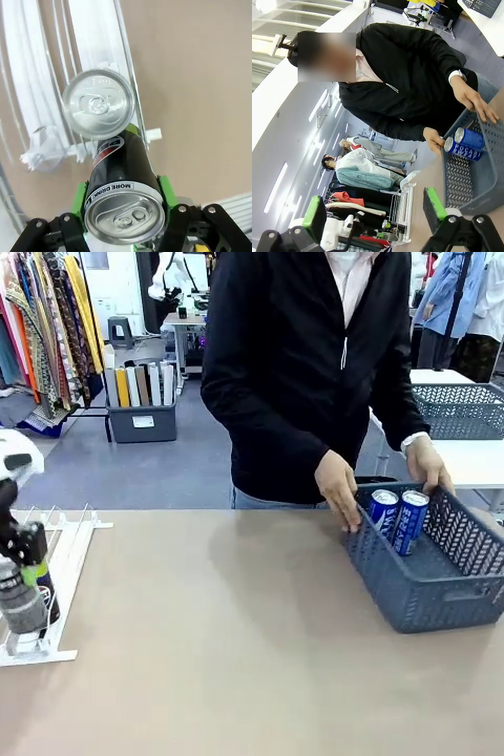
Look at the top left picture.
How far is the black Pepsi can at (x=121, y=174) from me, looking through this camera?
12.0 cm
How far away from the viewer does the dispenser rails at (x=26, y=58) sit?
26.1 cm
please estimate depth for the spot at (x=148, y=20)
25.6 cm
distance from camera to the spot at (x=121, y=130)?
15.0 cm
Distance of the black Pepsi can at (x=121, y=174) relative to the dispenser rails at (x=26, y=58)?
25.1 cm
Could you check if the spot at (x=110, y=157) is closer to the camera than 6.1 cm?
no
